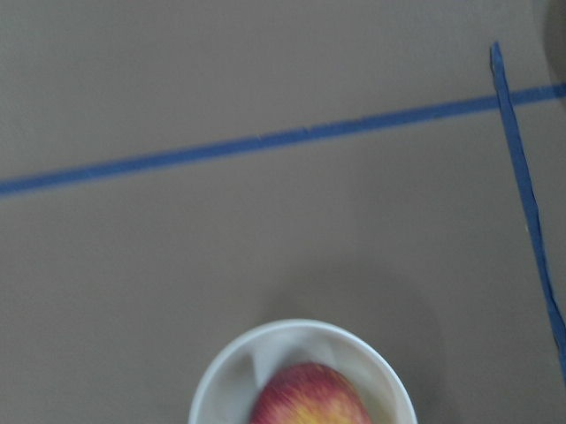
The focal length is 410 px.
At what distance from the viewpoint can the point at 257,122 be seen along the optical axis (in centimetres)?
28.0

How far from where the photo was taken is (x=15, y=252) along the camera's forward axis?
0.274 meters

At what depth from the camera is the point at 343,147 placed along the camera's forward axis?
0.277 metres

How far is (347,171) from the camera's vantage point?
27.6cm

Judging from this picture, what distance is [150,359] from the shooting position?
26.6cm

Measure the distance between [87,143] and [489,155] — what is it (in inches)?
10.68

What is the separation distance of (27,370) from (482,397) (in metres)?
0.292

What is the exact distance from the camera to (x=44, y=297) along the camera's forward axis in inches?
10.65

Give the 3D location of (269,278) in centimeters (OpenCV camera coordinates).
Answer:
(-0.9, 4.2, 26.9)

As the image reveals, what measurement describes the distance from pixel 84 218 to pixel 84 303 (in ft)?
0.184

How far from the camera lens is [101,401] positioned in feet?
0.865

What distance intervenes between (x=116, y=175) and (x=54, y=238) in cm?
5.8

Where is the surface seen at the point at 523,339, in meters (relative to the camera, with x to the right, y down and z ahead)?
(0.153, 0.080, 0.263)

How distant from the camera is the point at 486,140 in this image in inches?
10.84

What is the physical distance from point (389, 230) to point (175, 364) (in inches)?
6.46

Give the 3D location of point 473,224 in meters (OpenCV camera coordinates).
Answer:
(0.125, 0.007, 0.270)

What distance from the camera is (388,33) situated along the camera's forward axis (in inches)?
11.17

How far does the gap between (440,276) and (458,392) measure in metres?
0.073
